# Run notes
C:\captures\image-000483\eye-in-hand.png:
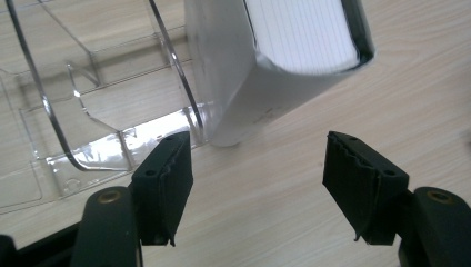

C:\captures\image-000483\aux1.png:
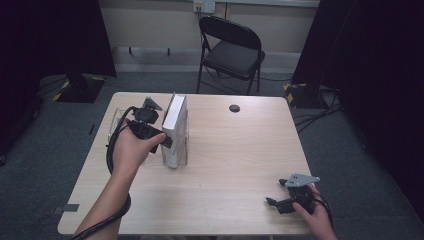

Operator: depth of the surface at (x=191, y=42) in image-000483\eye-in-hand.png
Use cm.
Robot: 25.6
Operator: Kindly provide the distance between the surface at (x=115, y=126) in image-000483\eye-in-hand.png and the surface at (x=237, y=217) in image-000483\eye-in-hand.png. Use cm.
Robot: 16.8
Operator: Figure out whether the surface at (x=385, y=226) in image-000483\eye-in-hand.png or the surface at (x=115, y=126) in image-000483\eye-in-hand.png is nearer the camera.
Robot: surface at (x=385, y=226) in image-000483\eye-in-hand.png
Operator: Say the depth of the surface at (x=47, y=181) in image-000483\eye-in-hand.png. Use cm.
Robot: 24.6
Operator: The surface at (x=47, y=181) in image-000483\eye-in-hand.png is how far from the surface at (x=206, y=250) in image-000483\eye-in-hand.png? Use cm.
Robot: 18.0
